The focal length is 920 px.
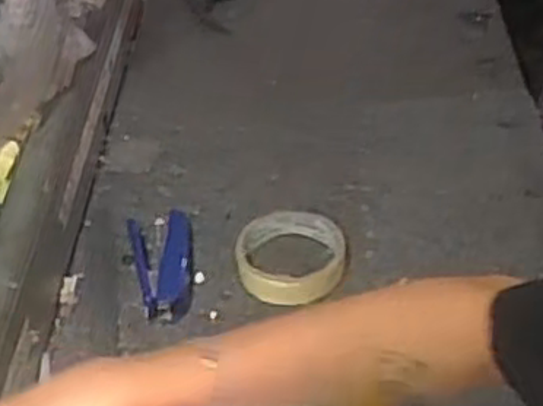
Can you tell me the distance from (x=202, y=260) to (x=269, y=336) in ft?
1.150

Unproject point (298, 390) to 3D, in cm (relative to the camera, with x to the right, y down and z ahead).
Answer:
(1.2, 8.7, 43.2)

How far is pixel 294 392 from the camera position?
1.412ft

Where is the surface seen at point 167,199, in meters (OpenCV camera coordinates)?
(-0.094, -0.003, 0.831)

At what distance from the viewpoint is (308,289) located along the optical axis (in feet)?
2.360

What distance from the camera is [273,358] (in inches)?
16.49

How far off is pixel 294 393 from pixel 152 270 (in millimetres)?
321

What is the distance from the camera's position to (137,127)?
912 millimetres

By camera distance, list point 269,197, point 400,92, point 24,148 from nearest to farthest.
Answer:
point 24,148 < point 269,197 < point 400,92

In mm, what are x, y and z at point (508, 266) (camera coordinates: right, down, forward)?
(195, 52, 787)

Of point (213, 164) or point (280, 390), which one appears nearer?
point (280, 390)

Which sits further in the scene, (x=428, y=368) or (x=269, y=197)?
(x=269, y=197)

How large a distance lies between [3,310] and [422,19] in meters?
0.617

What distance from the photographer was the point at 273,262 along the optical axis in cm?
76.5

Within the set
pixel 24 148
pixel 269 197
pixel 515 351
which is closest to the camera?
pixel 515 351

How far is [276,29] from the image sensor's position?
106.6cm

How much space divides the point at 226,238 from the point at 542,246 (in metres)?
0.260

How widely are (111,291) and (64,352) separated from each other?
0.257ft

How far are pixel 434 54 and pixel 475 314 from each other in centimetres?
58.8

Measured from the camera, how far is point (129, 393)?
390mm

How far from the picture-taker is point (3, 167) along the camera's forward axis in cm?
74.1

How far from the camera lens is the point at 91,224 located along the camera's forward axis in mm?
822

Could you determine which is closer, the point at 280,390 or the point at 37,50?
the point at 280,390
